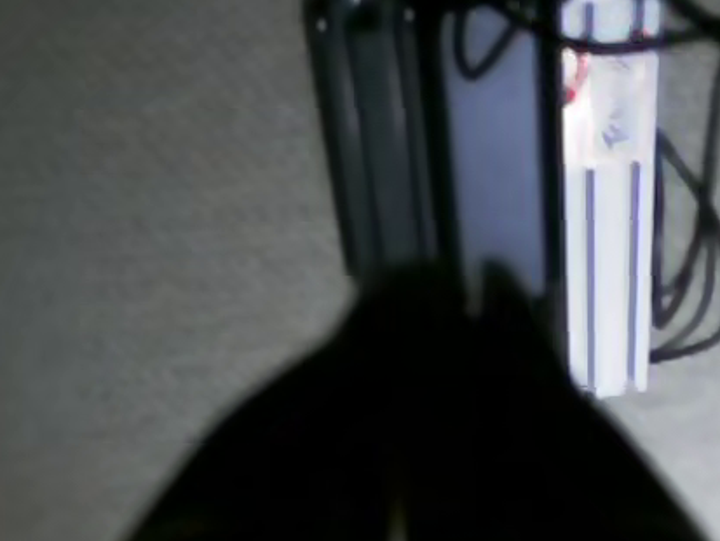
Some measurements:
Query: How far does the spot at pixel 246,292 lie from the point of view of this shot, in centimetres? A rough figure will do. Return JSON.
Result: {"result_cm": 76}
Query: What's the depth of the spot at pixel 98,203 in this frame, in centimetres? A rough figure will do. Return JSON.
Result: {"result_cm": 74}
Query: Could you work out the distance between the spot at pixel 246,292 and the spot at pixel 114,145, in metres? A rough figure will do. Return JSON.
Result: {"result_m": 0.14}
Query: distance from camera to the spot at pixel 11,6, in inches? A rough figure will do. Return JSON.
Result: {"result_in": 27}
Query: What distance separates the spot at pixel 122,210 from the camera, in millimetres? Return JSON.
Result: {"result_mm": 738}
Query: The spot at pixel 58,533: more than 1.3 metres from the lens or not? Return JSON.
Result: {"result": false}
